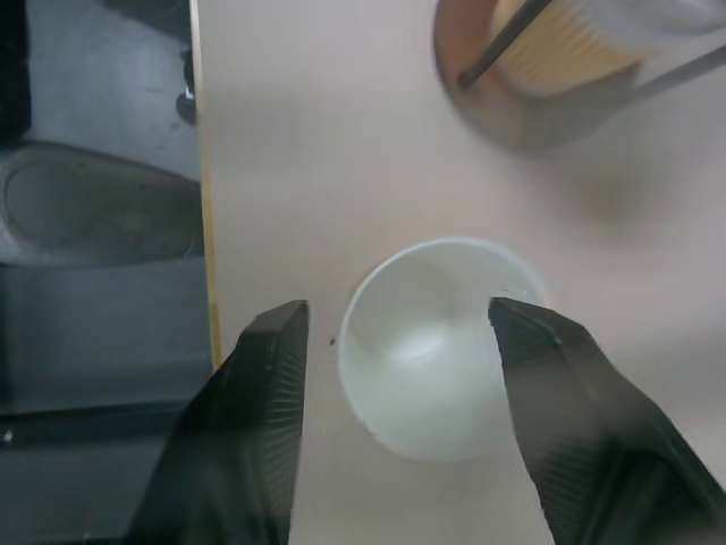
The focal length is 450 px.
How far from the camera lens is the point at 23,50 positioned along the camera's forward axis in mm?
299

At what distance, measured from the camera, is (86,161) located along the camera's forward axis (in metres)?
0.345

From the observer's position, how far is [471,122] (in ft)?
0.757

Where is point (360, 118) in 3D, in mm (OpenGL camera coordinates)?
(1, 78, -226)

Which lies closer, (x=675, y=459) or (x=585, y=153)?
(x=675, y=459)

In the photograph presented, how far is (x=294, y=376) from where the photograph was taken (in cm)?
8.2

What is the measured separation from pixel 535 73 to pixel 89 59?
1.039 metres

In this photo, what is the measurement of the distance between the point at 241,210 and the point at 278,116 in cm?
5.0

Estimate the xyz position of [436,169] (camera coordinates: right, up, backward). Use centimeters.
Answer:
(4.1, 5.3, -23.2)

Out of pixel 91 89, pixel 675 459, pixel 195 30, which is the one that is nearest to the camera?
pixel 675 459

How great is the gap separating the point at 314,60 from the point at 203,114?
6.1 cm

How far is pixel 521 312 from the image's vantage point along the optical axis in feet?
0.288

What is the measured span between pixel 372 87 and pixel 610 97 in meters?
0.128

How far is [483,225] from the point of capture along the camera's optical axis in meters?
0.237

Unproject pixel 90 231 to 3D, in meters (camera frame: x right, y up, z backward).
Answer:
(-0.209, 0.032, -0.347)

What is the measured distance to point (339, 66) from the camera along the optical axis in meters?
0.222

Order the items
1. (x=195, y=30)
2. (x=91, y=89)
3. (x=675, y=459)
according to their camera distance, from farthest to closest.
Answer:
(x=91, y=89) → (x=195, y=30) → (x=675, y=459)

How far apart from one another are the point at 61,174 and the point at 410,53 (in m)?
0.268

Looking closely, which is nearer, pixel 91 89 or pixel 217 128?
pixel 217 128

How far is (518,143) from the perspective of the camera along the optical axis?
23.4cm

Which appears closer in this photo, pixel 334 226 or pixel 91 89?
pixel 334 226

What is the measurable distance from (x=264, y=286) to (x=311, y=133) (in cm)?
8.1

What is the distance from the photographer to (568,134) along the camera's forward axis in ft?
0.775
